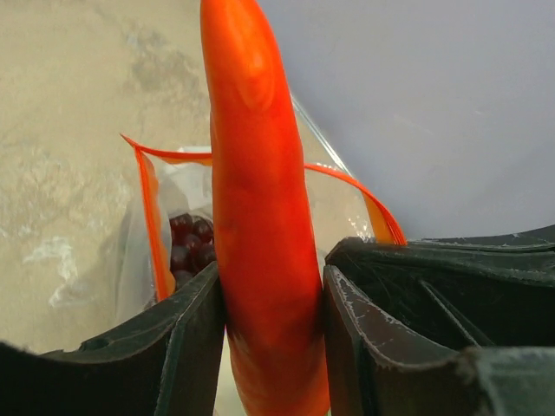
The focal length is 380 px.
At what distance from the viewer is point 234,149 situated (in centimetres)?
9.1

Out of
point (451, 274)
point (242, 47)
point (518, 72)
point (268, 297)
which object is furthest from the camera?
point (518, 72)

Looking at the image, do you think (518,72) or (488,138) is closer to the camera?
(518,72)

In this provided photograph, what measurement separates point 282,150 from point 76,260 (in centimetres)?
27.2

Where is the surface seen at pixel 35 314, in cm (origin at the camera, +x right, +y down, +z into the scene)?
(-17.4, 7.7, 27.6)

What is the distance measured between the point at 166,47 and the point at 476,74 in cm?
36.7

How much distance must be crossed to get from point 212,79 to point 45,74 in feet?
1.142

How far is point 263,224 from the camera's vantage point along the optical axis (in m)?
0.100

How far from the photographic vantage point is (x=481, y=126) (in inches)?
17.72

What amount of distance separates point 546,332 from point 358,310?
0.264ft

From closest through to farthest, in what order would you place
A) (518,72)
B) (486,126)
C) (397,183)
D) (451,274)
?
(451,274)
(518,72)
(486,126)
(397,183)

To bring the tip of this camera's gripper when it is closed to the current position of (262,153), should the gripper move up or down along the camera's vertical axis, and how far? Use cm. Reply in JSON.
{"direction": "up", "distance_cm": 3.8}

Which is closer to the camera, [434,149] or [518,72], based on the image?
[518,72]

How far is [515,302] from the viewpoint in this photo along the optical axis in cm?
12.5

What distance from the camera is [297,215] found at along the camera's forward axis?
10.4 centimetres

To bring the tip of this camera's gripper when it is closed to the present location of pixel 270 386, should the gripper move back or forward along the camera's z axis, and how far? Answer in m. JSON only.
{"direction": "back", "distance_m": 0.023}

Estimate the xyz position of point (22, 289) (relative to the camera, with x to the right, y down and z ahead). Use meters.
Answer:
(-0.185, 0.060, 0.278)

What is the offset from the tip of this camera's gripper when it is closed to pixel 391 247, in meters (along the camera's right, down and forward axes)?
(0.046, -0.009, -0.002)

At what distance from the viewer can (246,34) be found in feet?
0.263

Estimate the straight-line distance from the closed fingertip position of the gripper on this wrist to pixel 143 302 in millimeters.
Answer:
209

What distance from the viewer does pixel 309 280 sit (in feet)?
0.373

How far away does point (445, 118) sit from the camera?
47.2 centimetres

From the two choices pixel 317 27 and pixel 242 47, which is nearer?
pixel 242 47

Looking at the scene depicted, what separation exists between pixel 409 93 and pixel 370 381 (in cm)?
49.1

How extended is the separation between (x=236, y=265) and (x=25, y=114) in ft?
1.039

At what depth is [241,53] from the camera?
0.263 ft

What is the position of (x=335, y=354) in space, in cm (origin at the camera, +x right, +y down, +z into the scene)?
(1.5, 3.8, 9.5)
